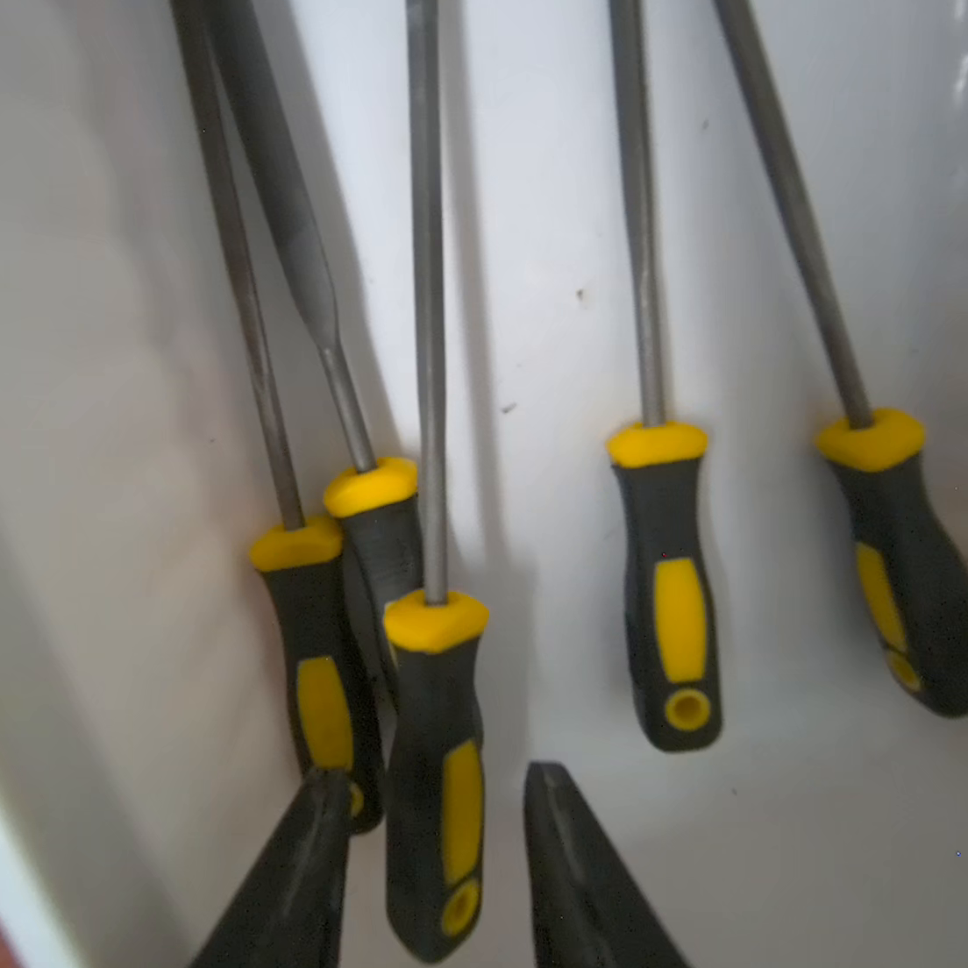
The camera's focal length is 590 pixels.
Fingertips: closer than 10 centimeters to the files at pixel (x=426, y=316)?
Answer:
yes
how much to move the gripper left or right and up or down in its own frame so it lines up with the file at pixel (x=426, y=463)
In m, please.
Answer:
left: 0.004 meters; up: 0.044 meters
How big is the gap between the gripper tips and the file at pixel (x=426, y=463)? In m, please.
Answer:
approx 0.052 meters
